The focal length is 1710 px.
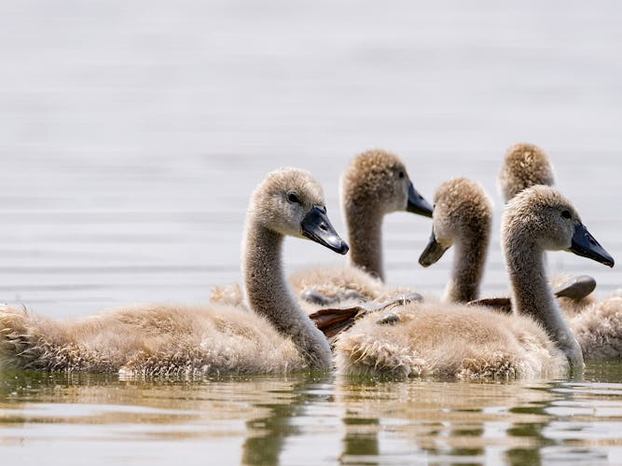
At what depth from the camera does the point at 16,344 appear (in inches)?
423

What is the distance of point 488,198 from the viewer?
13.3 meters

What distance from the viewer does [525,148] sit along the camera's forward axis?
14241 mm

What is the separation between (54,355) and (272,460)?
2444 millimetres

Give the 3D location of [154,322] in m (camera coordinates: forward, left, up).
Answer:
(11.03, 1.01, -0.58)

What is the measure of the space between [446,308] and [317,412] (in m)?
1.63

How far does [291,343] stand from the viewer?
1166 centimetres

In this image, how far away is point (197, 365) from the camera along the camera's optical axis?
10980 millimetres

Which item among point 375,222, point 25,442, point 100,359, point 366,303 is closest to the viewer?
point 25,442

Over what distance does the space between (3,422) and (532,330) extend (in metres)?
3.71

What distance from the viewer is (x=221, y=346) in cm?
1105

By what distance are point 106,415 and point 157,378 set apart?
111 cm

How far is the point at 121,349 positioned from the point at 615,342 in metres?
3.80

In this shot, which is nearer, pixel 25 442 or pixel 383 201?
pixel 25 442

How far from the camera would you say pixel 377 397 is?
10436 millimetres

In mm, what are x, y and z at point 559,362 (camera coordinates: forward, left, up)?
(11507, -1673, -868)

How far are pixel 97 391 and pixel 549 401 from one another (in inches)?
108

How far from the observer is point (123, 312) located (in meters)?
11.1

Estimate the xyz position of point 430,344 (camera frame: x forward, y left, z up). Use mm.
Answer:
(10965, -764, -713)

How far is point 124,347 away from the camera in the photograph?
10.9 meters

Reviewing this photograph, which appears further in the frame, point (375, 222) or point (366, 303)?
point (375, 222)

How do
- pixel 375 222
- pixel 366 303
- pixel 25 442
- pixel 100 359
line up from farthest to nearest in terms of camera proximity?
1. pixel 375 222
2. pixel 366 303
3. pixel 100 359
4. pixel 25 442

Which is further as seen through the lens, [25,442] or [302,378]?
[302,378]
